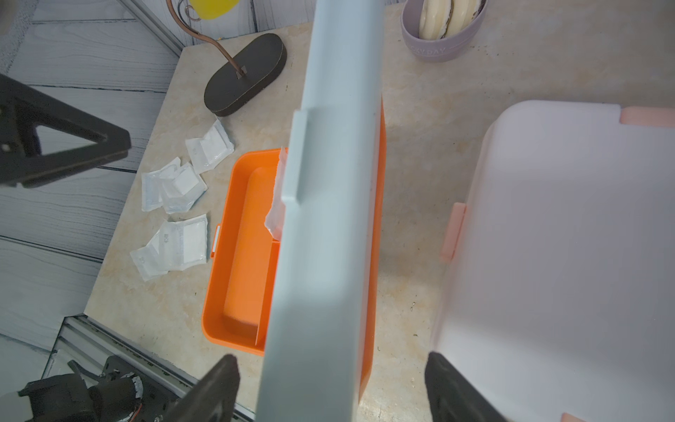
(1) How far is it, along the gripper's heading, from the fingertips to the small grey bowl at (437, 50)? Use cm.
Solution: 34.6 centimeters
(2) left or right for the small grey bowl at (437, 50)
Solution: right
